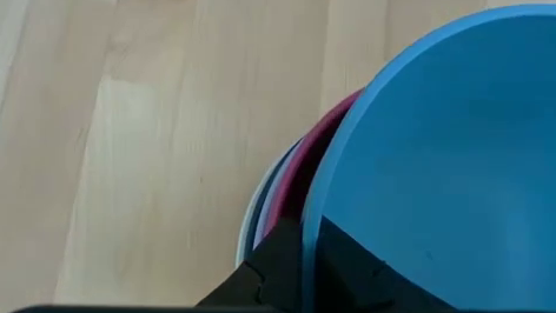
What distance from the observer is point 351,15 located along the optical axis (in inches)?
11.39

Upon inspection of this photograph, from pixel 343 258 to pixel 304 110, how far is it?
0.195m

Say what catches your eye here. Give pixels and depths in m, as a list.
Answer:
- bowl (427, 208): 0.144 m

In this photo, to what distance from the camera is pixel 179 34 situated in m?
0.246

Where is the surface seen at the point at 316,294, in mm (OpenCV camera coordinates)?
(8, 30, 81)

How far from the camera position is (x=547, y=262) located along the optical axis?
0.151 meters

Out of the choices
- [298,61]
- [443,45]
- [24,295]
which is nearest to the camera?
[443,45]

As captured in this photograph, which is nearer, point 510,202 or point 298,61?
point 510,202

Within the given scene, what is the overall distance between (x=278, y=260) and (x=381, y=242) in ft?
0.237

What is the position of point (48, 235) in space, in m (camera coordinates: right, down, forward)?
(-0.126, 0.044, 0.203)

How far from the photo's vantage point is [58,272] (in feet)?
0.662

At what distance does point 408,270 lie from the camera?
0.459 feet

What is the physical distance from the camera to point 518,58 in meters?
0.128

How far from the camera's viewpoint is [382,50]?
0.293 meters

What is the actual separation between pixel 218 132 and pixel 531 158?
6.53 inches

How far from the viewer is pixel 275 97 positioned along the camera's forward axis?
0.259 m

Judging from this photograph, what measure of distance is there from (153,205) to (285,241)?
15.7 cm

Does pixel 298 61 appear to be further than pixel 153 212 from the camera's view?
Yes
